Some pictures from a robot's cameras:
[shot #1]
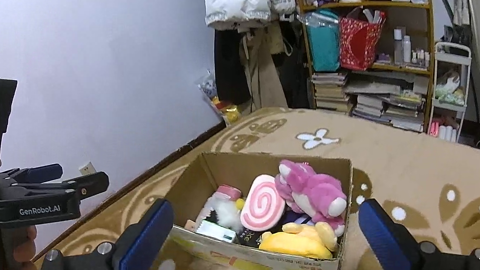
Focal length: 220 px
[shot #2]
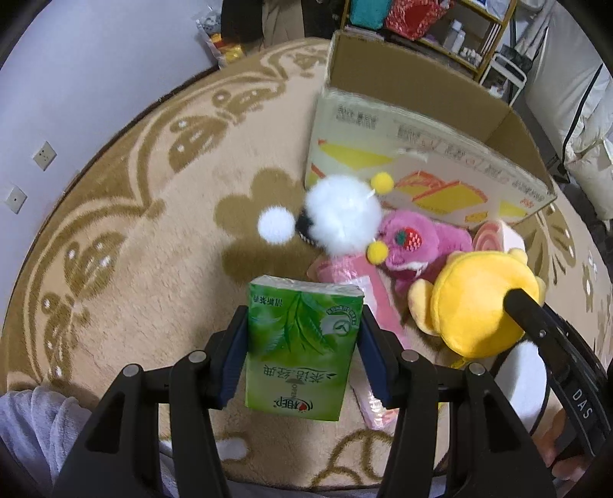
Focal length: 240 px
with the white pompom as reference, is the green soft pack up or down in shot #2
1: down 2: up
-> 1: down
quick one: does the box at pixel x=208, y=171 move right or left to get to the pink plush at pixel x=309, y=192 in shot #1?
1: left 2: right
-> 2: right
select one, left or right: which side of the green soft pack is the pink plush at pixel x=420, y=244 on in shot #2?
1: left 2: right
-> 2: right
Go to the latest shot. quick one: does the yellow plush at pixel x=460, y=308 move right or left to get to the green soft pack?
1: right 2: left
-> 2: left
